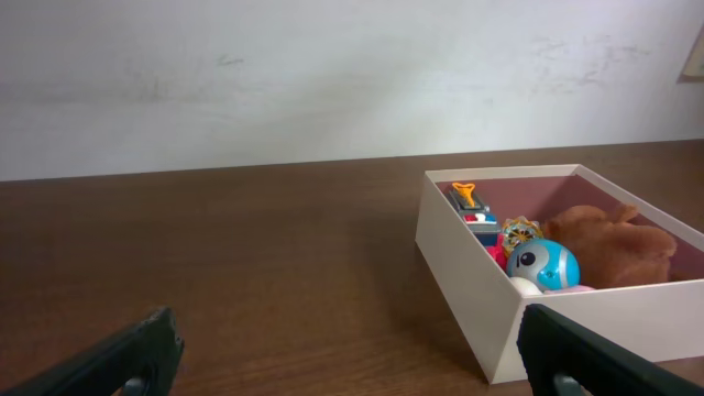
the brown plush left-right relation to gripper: right
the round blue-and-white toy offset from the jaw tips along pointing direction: 17.3 cm
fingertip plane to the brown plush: 17.8 cm
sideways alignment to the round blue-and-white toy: 15.7 cm to the right
